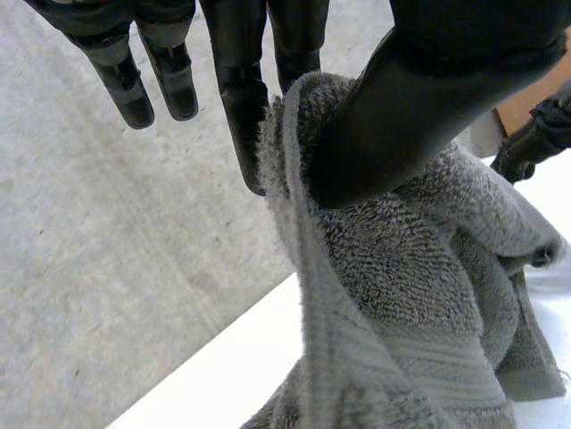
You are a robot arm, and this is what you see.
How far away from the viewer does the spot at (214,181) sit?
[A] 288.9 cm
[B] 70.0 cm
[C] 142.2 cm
[B]
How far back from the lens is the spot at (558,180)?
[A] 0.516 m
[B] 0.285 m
[A]
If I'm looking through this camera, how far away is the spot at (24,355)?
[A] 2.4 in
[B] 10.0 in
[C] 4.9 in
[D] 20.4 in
[D]
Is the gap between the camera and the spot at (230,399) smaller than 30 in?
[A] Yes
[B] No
[A]
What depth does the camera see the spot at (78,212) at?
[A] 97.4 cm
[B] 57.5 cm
[B]
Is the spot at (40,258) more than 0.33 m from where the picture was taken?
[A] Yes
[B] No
[A]
